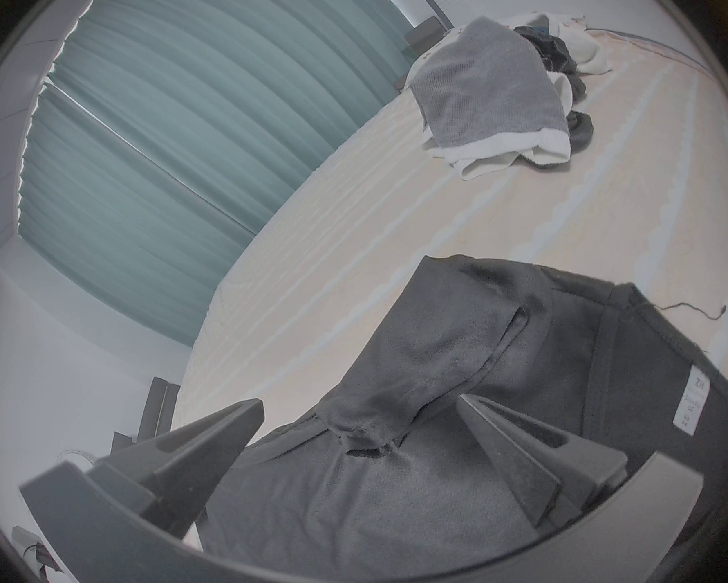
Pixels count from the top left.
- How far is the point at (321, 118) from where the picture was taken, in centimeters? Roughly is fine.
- It's roughly 103 centimeters from the lens.
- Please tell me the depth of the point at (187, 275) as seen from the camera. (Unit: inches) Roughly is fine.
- The depth is 56 inches.
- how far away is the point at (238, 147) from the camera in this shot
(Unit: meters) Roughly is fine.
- 1.01 meters, roughly.
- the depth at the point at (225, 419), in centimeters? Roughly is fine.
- Estimated at 6 centimeters.
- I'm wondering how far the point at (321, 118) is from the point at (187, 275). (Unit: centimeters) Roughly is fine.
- 156 centimeters or so.
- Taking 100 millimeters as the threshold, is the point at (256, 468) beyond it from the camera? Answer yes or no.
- Yes.
